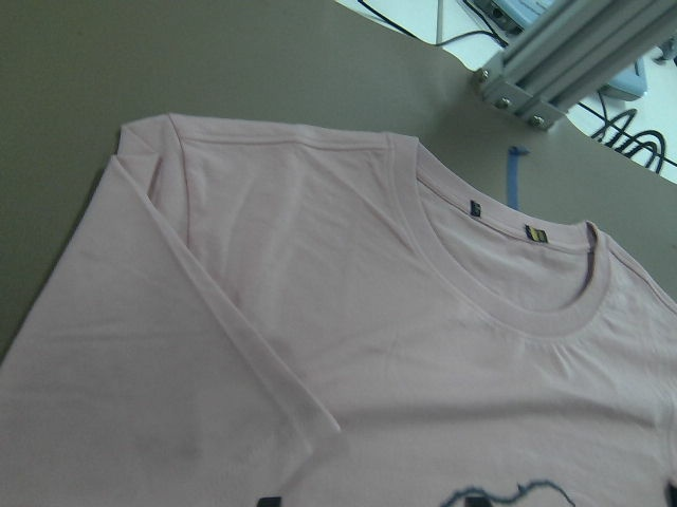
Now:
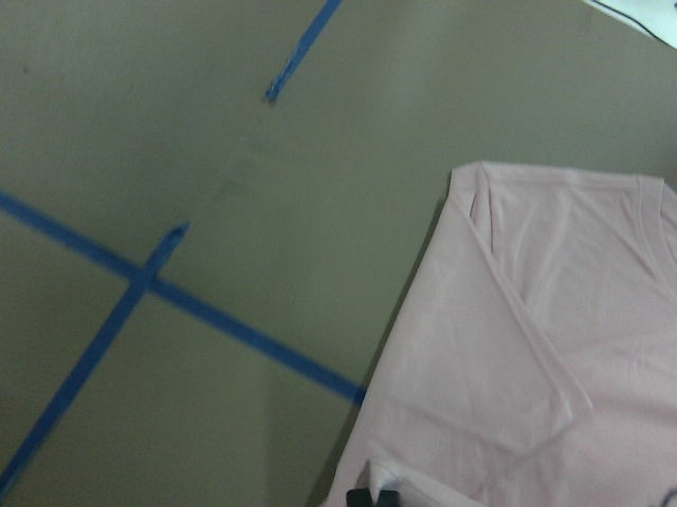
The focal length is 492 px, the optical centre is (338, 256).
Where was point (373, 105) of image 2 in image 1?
out of view
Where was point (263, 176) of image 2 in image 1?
out of view
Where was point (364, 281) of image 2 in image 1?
out of view
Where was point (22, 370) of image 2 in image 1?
out of view
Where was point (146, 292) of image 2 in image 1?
out of view
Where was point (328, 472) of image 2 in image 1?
out of view
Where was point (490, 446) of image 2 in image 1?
out of view
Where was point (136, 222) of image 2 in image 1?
out of view
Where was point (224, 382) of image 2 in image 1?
out of view
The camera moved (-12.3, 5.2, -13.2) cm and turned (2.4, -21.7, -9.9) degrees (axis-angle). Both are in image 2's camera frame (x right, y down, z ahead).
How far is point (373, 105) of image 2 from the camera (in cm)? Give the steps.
Same point in image 1: out of view, so can't triangulate
Depth by eye: about 36.7 cm
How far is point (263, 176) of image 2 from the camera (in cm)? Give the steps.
Same point in image 1: out of view, so can't triangulate
Depth by eye: about 33.0 cm
